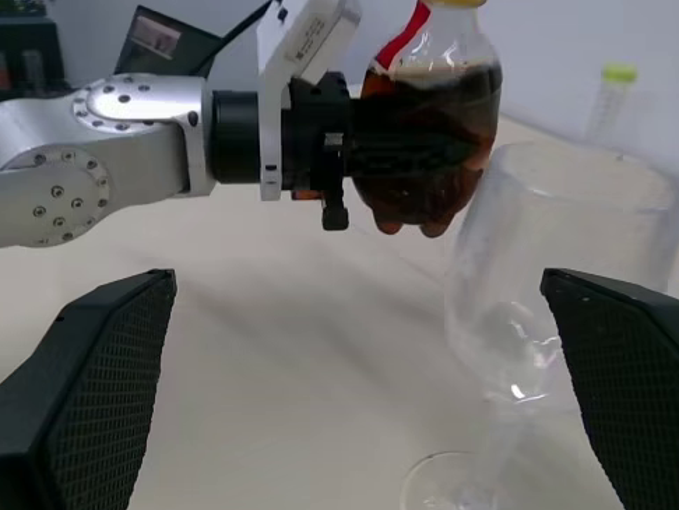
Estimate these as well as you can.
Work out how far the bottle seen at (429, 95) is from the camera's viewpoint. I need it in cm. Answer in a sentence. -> Seen from the camera, the bottle seen at (429, 95) lies at a depth of 25.8 cm.
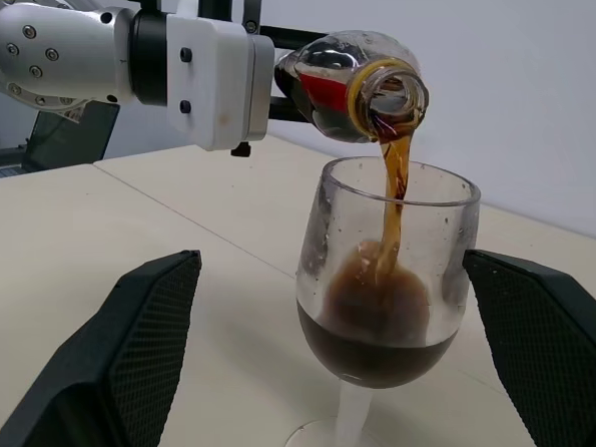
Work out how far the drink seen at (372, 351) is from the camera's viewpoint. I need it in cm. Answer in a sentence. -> Seen from the camera, the drink seen at (372, 351) lies at a depth of 15.4 cm.
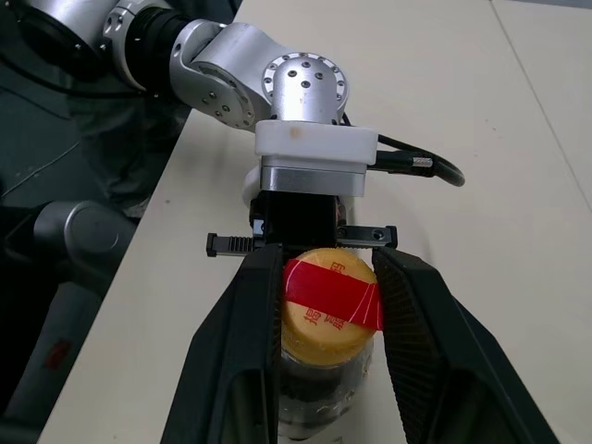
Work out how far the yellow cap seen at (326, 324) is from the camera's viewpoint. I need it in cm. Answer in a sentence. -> Seen from the camera, the yellow cap seen at (326, 324) lies at a depth of 8.6 cm.
